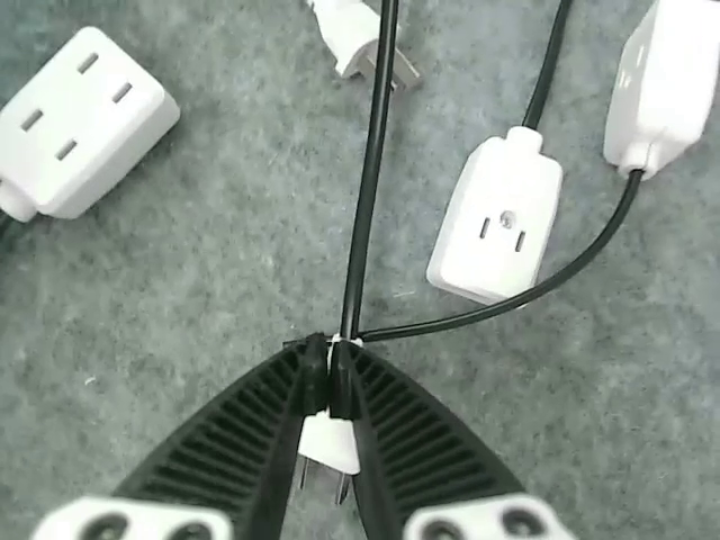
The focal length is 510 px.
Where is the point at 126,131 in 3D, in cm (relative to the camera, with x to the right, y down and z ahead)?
(-6.6, -3.8, 14.7)

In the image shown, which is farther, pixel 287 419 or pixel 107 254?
pixel 107 254

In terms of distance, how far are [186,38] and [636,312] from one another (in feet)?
0.588

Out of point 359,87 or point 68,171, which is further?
point 359,87

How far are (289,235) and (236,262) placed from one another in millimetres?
19

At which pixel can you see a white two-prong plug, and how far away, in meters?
[329,442], 0.137 meters

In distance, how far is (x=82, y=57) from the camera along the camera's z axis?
0.146 metres

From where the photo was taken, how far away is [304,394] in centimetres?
11.5

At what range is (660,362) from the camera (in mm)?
182

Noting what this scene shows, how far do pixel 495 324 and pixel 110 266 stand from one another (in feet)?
0.421

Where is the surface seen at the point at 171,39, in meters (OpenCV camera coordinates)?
(-0.060, -0.073, 0.167)

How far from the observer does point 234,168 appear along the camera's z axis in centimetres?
16.8

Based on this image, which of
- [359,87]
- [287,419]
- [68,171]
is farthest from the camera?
[359,87]

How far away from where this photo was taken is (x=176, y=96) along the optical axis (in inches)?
6.55

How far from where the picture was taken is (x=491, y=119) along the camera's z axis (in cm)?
17.7

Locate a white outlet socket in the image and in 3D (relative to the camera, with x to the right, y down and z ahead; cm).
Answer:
(495, 231), at (4.2, -1.0, 15.5)

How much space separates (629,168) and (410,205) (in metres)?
0.072

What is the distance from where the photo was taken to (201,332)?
0.166 meters

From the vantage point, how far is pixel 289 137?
17.0 cm
